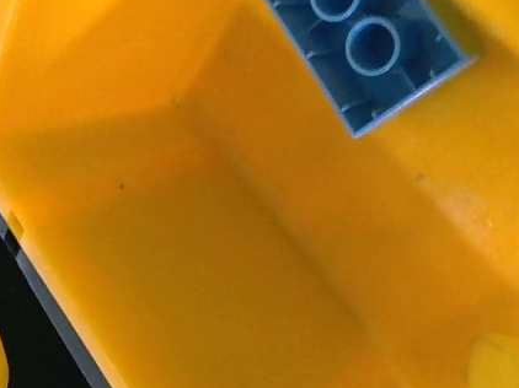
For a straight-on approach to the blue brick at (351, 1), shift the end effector 3 centimeters right and 6 centimeters up.
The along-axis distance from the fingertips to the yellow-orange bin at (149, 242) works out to 4 centimeters.
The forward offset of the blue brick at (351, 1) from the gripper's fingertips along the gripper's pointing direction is 5 centimeters.
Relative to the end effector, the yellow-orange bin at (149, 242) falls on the left.
